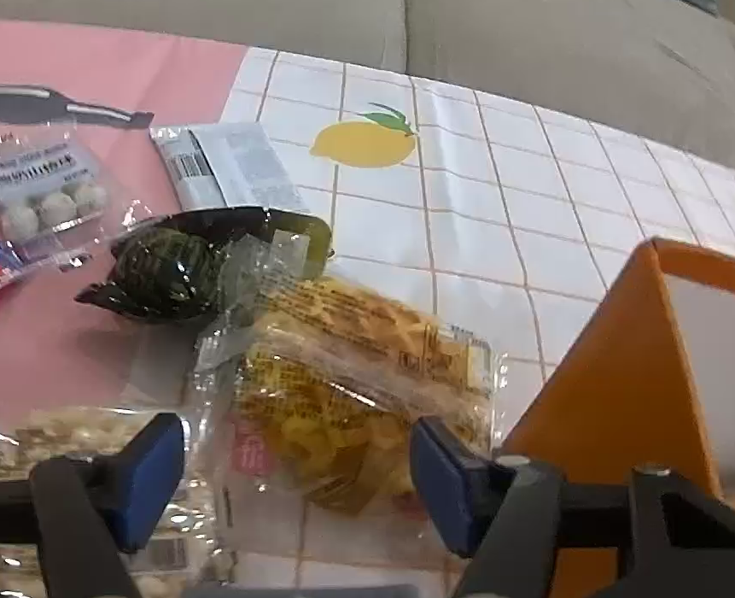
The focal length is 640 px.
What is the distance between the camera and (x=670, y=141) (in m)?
0.49

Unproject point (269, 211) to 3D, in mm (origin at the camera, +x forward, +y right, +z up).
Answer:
(257, -40, 36)

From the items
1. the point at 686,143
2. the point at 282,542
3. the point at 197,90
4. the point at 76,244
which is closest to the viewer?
the point at 282,542

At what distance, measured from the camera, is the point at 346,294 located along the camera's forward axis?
232 mm

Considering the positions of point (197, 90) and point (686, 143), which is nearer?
point (197, 90)

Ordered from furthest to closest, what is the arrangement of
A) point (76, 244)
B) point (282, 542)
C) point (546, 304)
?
point (546, 304) → point (76, 244) → point (282, 542)

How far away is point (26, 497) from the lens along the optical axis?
8.0 cm

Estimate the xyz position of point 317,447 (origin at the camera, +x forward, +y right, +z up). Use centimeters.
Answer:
(19.3, -1.5, -4.5)

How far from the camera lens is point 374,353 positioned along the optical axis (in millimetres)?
213

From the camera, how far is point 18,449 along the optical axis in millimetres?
169

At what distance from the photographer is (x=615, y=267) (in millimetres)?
340

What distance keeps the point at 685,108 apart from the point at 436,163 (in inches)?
12.98

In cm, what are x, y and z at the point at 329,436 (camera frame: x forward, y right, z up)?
(19.2, -1.1, -4.2)

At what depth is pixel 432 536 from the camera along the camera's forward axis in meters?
0.21

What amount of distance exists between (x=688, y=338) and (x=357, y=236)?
0.564 feet

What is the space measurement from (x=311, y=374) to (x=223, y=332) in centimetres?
3.6

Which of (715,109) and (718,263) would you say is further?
(715,109)

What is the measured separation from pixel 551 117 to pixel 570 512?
1.359 ft

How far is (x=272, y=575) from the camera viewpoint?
0.19m

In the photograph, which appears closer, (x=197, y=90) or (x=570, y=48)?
(x=197, y=90)

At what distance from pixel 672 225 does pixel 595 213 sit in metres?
0.06

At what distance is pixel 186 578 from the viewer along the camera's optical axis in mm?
163

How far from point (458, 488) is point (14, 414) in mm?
171
